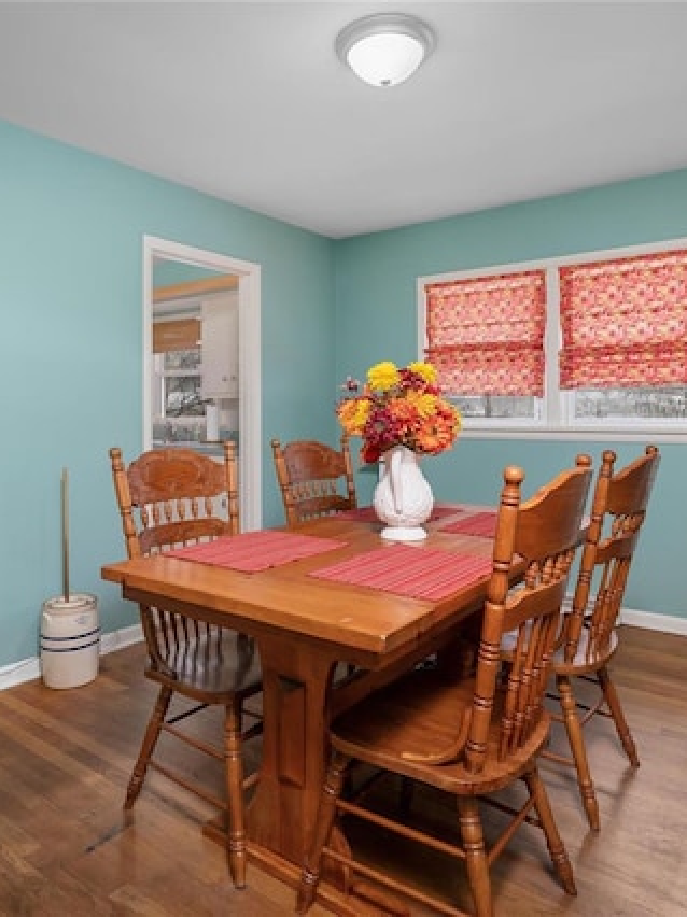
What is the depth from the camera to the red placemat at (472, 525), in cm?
226.6
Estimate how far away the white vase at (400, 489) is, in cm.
209.8
